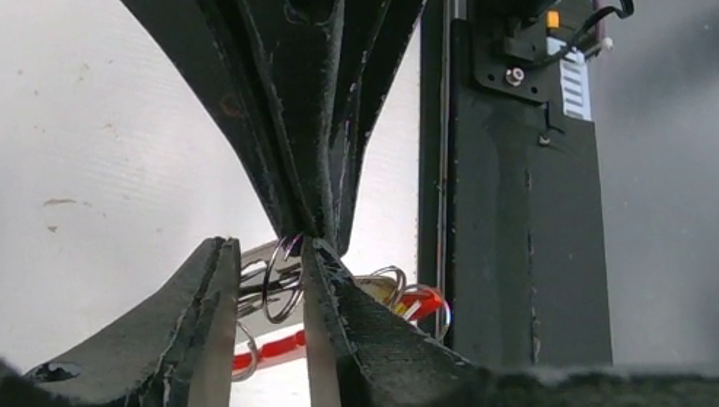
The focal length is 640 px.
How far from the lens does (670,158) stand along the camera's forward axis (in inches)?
22.85

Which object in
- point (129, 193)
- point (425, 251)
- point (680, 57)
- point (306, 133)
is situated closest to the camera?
point (306, 133)

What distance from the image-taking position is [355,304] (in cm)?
10.2

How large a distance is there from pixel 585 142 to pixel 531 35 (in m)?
0.097

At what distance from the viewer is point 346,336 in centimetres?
9.0

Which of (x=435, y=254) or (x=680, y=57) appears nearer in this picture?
(x=435, y=254)

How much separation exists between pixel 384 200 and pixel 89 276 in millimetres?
200

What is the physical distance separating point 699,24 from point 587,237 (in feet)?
0.975

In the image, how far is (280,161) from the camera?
0.469 feet

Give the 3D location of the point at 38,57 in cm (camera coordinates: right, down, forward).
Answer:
(-19.8, -9.0, 36.6)

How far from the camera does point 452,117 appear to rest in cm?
49.4

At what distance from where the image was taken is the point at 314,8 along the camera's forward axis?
11.1 cm

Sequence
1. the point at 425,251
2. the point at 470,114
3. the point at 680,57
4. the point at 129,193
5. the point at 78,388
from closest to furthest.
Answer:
the point at 78,388, the point at 129,193, the point at 425,251, the point at 470,114, the point at 680,57

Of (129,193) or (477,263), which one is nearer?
(129,193)

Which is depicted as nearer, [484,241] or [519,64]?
[484,241]

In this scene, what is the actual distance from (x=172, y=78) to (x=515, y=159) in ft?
0.869

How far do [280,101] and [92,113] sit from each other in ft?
0.941

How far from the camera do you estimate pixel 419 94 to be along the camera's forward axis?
19.20 inches

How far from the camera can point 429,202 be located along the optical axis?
46.8cm

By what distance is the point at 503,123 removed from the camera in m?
0.510

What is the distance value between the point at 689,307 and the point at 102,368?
547mm

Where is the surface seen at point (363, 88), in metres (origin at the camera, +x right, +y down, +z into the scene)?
(0.001, -0.029, 0.161)

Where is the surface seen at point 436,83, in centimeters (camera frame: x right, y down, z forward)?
(5.8, -9.3, 49.9)
